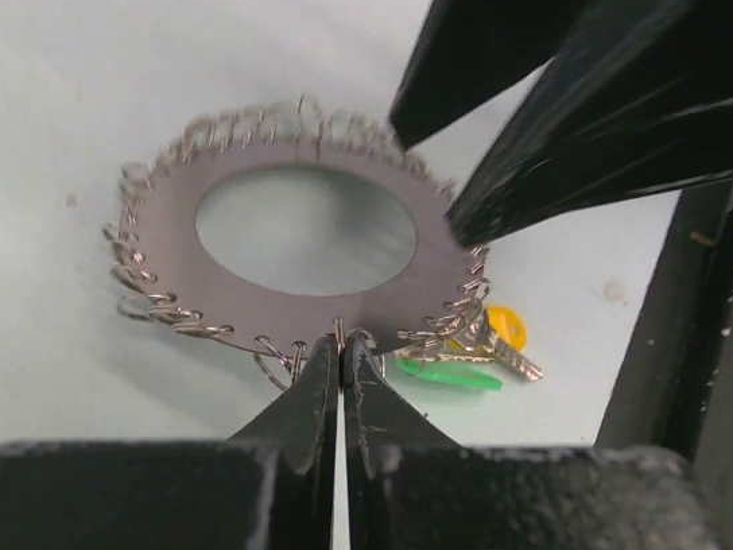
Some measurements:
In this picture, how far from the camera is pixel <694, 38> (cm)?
10.6 centimeters
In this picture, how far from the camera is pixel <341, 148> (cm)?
25.6 centimeters
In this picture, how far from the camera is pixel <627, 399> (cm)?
24.5 centimeters
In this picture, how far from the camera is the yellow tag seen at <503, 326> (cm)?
23.6 centimeters
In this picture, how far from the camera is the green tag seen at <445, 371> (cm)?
22.1 centimeters
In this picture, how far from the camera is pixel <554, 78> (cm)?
11.2 centimeters
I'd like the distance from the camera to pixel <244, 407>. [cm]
20.2 centimeters
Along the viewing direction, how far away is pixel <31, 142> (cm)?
22.9 centimeters
